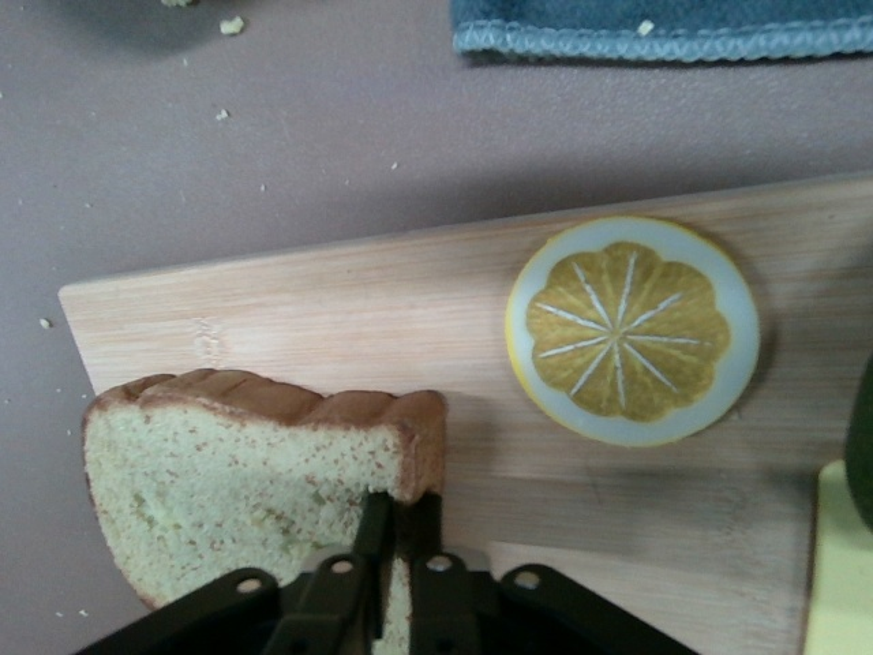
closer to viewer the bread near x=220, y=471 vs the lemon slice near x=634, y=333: lemon slice
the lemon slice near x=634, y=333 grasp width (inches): 2
